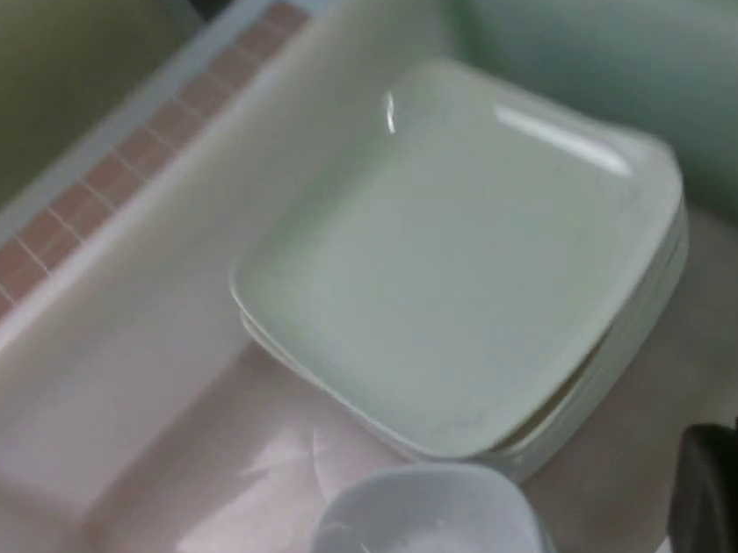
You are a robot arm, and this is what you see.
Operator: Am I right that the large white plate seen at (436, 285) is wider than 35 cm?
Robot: no
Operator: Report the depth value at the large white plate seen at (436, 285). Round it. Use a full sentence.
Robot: The estimated depth of the large white plate seen at (436, 285) from the camera is 51 cm.
